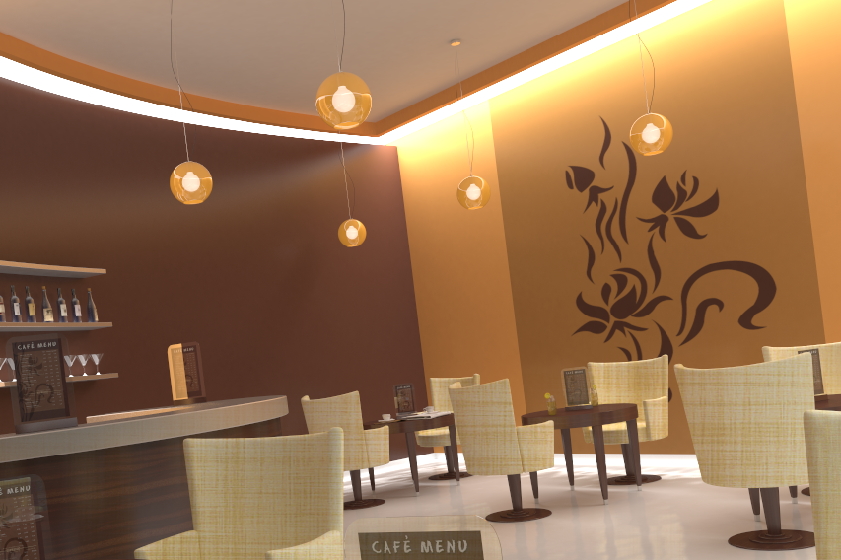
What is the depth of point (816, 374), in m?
5.246
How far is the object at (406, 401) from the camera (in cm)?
834.1
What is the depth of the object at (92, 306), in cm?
726.3
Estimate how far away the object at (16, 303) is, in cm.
650.6
